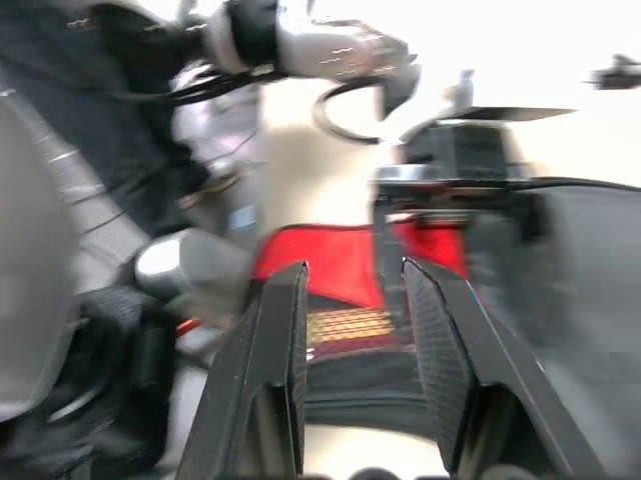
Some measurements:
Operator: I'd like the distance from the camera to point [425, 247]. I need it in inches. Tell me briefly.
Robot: Maybe 8.8 in.
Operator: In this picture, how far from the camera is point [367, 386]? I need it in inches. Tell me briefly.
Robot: Depth: 7.9 in.
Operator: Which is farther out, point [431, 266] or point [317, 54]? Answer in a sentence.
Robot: Point [317, 54] is further away.
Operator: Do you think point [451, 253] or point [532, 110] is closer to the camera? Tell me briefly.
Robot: Point [532, 110].
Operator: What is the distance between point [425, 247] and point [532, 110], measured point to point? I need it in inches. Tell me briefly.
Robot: Roughly 3.6 in in a straight line.
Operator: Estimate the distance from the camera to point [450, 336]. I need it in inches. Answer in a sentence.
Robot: I'd estimate 2.7 in.
